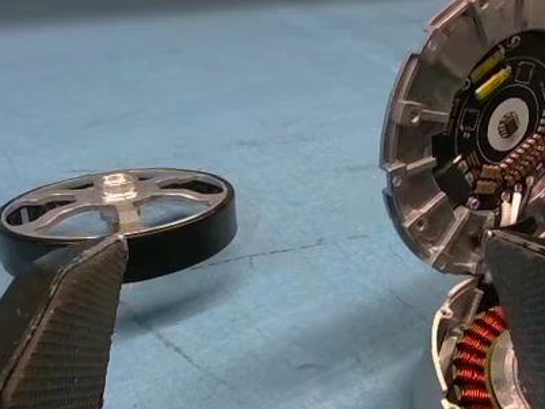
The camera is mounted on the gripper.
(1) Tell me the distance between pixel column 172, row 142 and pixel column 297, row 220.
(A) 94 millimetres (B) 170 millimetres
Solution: (A)
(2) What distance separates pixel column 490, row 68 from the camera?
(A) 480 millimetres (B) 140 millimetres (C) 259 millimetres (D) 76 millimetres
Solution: (B)
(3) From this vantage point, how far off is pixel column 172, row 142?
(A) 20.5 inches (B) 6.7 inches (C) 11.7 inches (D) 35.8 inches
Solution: (C)
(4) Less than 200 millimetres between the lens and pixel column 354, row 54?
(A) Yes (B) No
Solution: (B)
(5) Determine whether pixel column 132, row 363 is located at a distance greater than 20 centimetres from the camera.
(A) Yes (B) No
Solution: (B)
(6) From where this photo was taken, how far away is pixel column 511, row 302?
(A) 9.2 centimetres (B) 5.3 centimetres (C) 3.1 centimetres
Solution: (A)
